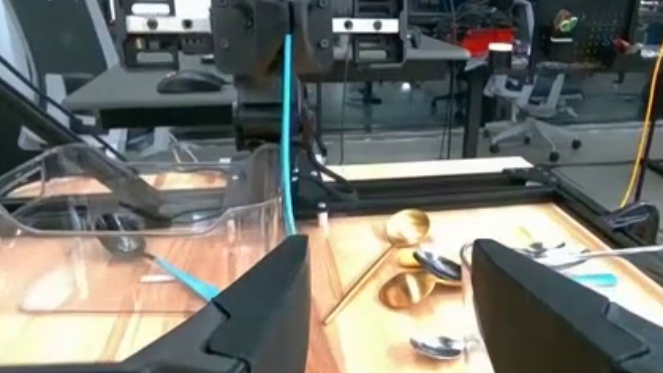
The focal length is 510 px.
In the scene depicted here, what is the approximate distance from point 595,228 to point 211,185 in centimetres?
47.2

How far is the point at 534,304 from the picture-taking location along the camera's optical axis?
7.7cm

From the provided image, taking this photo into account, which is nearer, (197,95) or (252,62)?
(252,62)

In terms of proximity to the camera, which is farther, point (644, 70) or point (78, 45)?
point (644, 70)

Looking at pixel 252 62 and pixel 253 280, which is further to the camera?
pixel 252 62

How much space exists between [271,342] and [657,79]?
273.9cm

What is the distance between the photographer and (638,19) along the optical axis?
2.137 meters

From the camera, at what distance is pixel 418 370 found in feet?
1.276

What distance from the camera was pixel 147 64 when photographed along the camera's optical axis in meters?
0.329

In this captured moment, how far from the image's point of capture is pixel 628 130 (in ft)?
11.616

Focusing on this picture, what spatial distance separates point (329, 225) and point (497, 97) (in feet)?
10.053

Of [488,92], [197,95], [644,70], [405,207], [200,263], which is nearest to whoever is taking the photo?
[200,263]

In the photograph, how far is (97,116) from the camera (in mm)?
974

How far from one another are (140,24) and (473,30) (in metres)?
2.523

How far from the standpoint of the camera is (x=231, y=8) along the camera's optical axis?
296mm

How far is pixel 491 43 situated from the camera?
2.435 m

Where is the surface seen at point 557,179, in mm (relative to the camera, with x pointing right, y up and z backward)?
(315, 10, -695)

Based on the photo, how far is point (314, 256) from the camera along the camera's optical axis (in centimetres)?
54.8

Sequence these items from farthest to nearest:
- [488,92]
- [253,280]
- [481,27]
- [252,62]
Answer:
[488,92] → [481,27] → [252,62] → [253,280]

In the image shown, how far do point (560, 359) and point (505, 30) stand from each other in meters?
2.668

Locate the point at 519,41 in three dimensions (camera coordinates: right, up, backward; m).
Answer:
(0.885, 0.680, -2.331)

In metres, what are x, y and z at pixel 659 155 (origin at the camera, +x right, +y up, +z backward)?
(2.196, 0.206, -3.295)

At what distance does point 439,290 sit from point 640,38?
2.390 m
